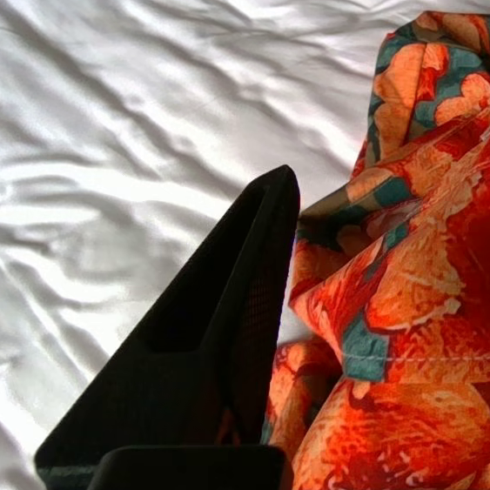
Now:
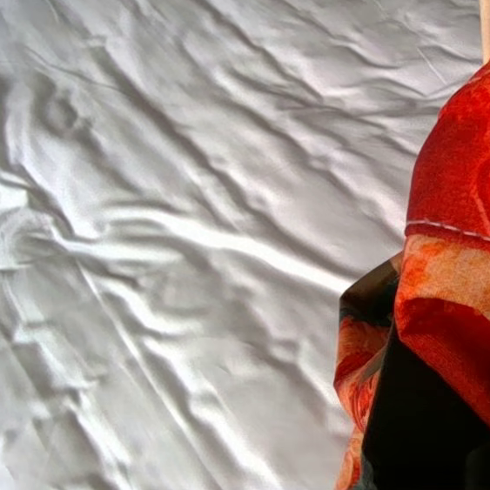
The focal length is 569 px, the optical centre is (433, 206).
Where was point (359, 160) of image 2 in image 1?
[297, 86]
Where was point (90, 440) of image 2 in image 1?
[4, 431]
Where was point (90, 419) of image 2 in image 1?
[3, 407]
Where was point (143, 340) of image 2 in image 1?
[59, 312]
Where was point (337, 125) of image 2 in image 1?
[268, 49]
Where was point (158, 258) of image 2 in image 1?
[72, 217]
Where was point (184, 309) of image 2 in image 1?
[104, 272]
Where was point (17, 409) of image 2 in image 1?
out of view
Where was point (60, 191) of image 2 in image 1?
out of view
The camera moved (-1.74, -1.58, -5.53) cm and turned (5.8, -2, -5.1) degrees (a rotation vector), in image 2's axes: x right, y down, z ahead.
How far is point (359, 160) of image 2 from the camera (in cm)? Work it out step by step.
Match in image 1: (297, 86)
Lens distortion: small
With the camera's turn undone = (297, 86) rotated by (-5.8, 2, 5.1) degrees = (328, 135)
Disparity in x = 328 - 359 = -31 px
Pixels from centre = 328 - 433 = -105 px
Depth = (focal length · move right - pixels from centre · move ahead) / disparity = (569 · (-1.74) - (-105) · (-5.53)) / (-31) = (-990.06 - 580.65) / (-31) = -1570.71 / (-31) = 50.7 cm
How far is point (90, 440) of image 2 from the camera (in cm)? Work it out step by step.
Match in image 1: (4, 431)
Lens distortion: small
With the camera's turn undone = (4, 431) rotated by (-5.8, 2, 5.1) degrees = (-4, 454)
Disparity in x = -4 - 90 = -94 px
Pixels from centre = -4 - 433 = -437 px
Depth = (focal length · move right - pixels from centre · move ahead) / disparity = (569 · (-1.74) - (-437) · (-5.53)) / (-94) = (-990.06 - 2416.61) / (-94) = -3406.67 / (-94) = 36.2 cm
